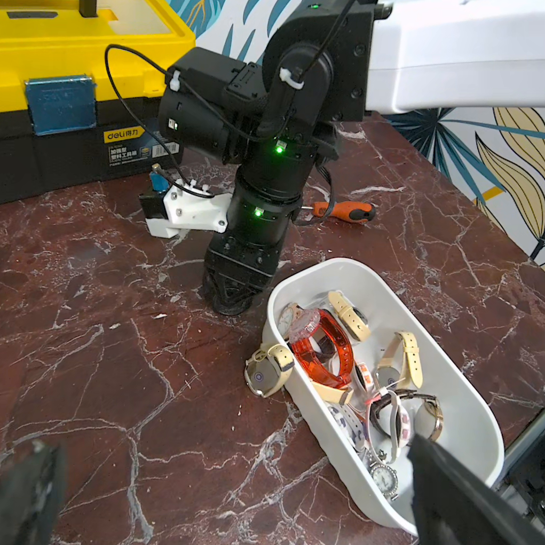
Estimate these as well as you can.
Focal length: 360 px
### Sweeping your eyes across from the right edge, would the cream-strapped watch @ <391, 378> be seen after or before the midpoint?
before

### If I tell the robot to shift its gripper rightward in the camera frame, will that help it reach the beige watch @ <345, 311>?
yes

